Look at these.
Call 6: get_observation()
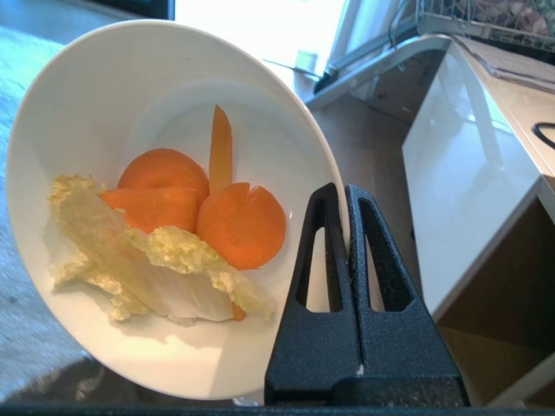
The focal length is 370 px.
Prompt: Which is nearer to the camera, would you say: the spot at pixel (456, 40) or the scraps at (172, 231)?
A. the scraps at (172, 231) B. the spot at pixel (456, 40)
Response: A. the scraps at (172, 231)

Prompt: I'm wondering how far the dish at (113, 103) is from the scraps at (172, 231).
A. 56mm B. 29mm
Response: A. 56mm

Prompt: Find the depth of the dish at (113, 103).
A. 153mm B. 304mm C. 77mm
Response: A. 153mm

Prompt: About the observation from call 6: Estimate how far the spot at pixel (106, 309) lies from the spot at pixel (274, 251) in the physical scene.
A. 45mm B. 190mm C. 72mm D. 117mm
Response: C. 72mm

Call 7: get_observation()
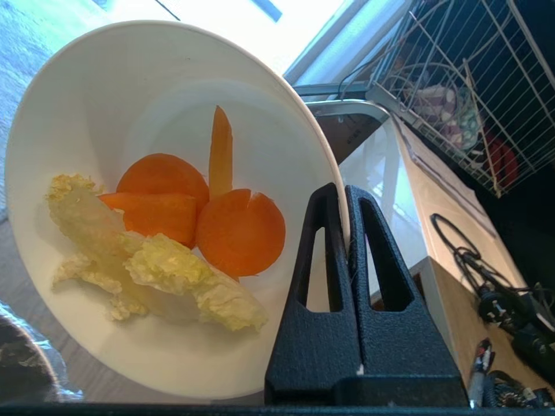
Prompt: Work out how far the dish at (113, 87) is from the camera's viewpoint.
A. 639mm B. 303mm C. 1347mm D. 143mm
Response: D. 143mm

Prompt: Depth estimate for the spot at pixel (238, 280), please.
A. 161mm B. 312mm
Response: A. 161mm

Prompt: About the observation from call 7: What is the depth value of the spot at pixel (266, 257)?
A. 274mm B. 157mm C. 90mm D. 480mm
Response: B. 157mm

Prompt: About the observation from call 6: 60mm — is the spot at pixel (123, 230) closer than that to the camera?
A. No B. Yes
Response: A. No

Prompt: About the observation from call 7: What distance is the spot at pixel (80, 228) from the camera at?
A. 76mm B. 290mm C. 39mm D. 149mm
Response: D. 149mm

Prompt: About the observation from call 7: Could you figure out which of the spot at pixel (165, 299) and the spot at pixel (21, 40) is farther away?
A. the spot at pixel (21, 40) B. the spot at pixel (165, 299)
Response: A. the spot at pixel (21, 40)

